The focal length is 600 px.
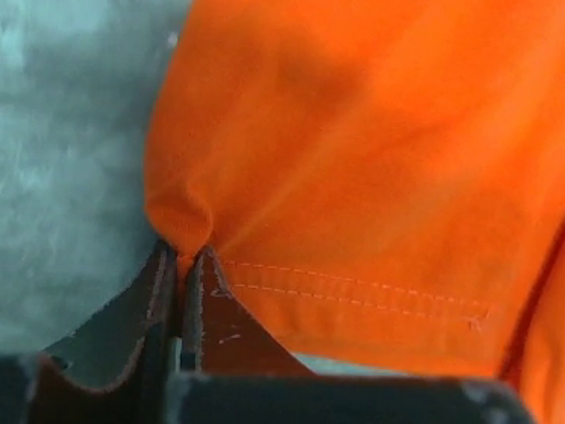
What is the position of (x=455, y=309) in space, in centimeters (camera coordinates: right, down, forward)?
(5.1, 2.9, 18.5)

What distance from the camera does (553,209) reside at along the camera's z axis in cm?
18.3

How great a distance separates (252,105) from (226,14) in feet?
0.071

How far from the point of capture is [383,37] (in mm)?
143

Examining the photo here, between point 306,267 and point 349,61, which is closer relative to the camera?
point 349,61

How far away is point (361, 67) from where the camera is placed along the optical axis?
0.470 ft

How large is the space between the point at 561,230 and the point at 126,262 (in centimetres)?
13.0

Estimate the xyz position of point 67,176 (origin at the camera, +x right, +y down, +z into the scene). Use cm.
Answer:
(-5.0, -0.8, 13.4)

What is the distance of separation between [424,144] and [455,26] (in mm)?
30

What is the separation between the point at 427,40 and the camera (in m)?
0.147

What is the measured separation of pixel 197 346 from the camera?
83mm

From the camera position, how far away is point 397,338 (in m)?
0.182

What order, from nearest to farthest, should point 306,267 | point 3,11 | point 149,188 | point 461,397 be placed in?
point 461,397
point 3,11
point 149,188
point 306,267

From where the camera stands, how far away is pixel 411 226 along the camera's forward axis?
0.545 feet

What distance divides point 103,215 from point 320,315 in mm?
67

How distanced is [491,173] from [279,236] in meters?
0.062

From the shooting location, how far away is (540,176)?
17.5 cm

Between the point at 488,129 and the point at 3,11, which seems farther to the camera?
the point at 488,129

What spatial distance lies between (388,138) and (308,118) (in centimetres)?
2.3

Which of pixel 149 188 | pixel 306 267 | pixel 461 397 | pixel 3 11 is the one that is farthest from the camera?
pixel 306 267

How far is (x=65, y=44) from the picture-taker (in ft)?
0.400

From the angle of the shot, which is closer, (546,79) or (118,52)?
(118,52)

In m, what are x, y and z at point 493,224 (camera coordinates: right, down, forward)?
(0.059, 0.003, 0.176)
